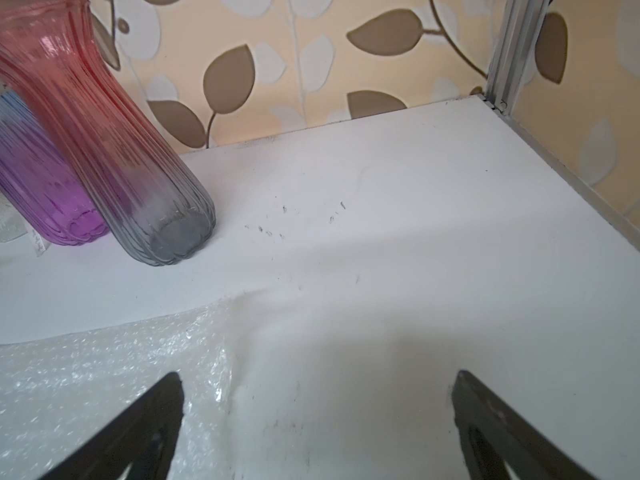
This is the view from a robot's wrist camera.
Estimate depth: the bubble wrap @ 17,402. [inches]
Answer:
8.8
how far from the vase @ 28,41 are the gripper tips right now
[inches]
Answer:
10.8
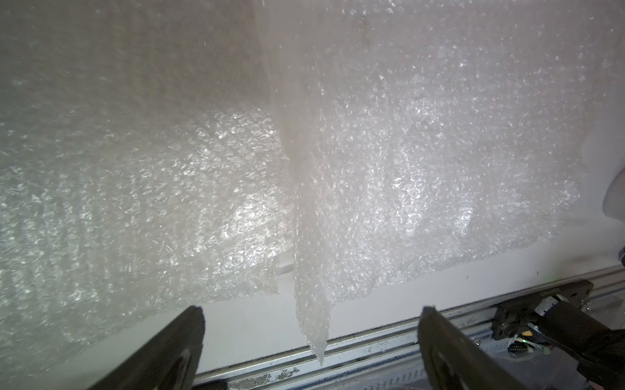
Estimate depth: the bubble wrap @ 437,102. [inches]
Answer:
8.2
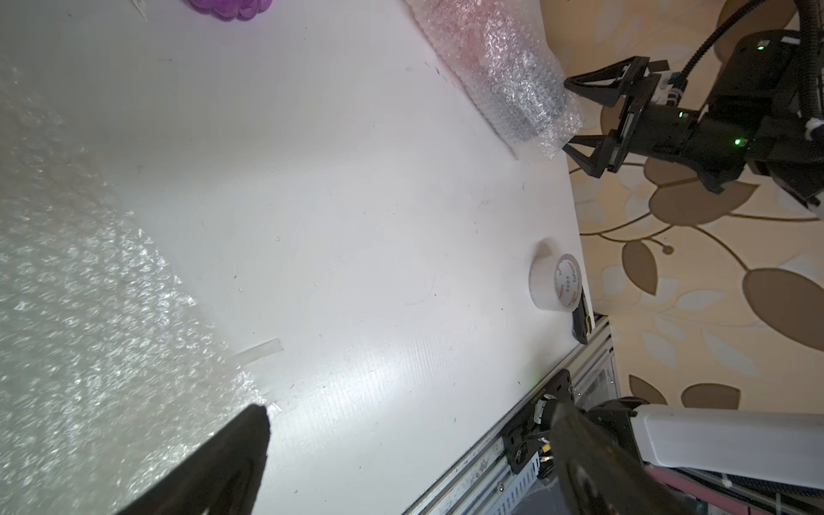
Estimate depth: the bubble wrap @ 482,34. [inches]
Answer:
14.8
